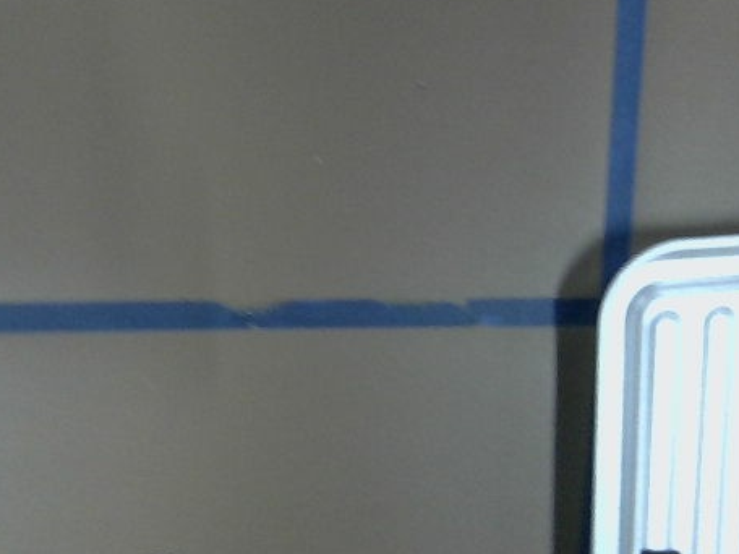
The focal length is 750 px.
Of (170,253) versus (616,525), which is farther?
(616,525)

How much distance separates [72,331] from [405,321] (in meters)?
0.11

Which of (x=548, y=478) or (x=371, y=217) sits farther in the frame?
(x=548, y=478)

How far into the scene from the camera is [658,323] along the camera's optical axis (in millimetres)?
271

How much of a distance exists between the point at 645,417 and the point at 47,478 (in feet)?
0.69

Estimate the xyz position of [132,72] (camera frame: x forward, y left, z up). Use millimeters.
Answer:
(239, 75, 65)

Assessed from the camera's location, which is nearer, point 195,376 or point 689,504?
point 195,376

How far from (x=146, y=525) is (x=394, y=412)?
3.74 inches

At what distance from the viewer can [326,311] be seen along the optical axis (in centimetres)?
25.8

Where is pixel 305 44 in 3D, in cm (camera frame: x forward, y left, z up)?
(24.5, 2.1, 7.5)

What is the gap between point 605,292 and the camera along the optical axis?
27.0 cm

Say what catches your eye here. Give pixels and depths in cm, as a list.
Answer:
- silvery tray [734,447]: 28.1 cm

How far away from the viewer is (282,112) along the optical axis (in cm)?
24.7

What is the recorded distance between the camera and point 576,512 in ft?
0.92

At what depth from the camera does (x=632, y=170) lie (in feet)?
0.88

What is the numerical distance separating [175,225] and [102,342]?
0.05m

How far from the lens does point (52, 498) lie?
0.25 m

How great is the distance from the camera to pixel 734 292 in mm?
274
